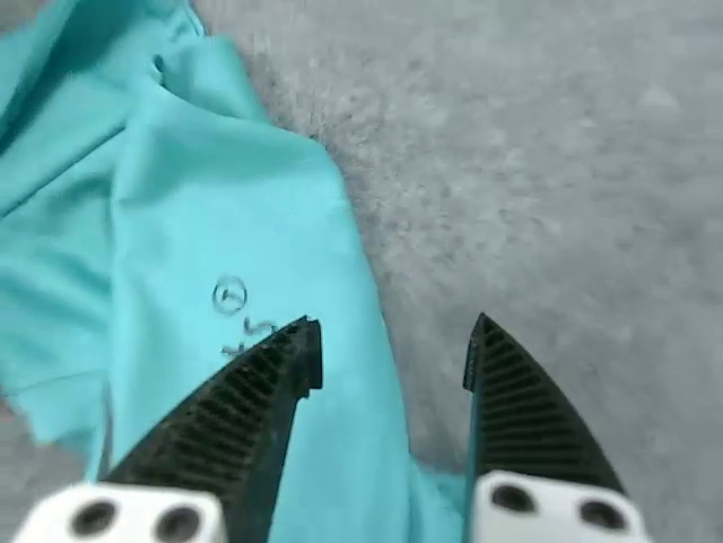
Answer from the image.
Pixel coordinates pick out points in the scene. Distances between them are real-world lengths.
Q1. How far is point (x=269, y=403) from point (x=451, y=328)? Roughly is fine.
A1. 114 millimetres

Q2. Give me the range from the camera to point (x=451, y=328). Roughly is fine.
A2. 201 millimetres

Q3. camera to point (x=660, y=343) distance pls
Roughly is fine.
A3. 209 millimetres

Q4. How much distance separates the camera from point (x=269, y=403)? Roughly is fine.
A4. 101 millimetres

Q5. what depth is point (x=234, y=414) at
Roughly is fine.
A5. 97 millimetres

